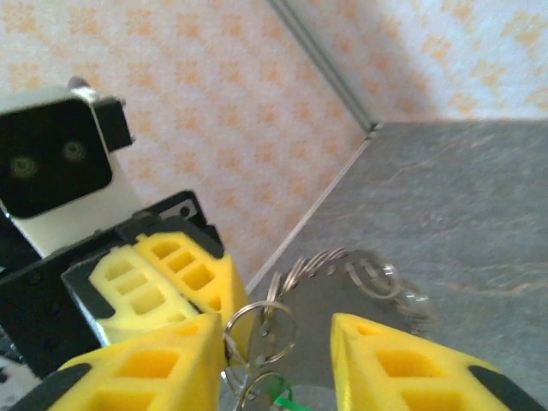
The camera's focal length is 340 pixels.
depth at the point at column 34, row 217	132mm.
farther target (the point at column 532, row 83, the point at column 150, row 324)	The point at column 532, row 83.
the point at column 297, row 253 depth value	736mm.
the point at column 22, row 147 z-depth	122mm.
the point at column 287, row 117 depth from viewpoint	815mm.
the point at column 19, row 72 camera range	579mm.
